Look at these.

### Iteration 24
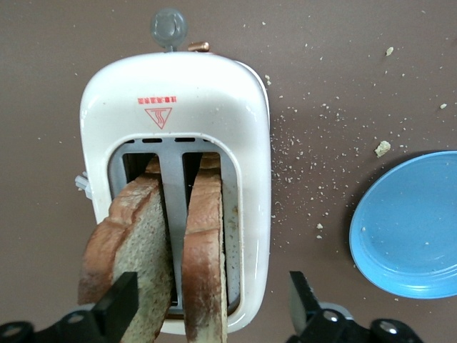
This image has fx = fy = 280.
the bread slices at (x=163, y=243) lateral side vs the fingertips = Left.

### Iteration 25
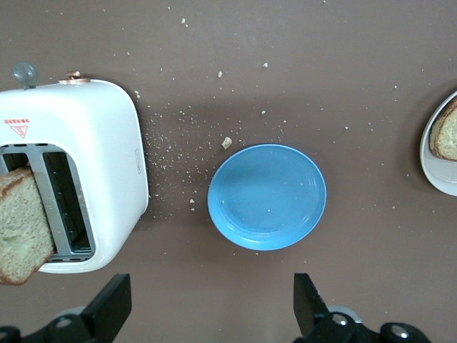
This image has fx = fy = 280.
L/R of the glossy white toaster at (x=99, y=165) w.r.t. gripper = Left.

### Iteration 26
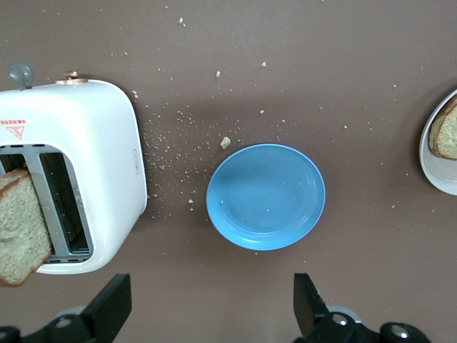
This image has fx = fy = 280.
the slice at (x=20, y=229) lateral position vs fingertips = 21.1 centimetres to the left.
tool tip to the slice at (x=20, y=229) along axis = 12.4 centimetres.
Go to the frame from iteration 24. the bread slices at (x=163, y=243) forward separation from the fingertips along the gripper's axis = 4.2 centimetres.
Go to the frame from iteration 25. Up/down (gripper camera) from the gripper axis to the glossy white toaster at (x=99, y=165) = Up.
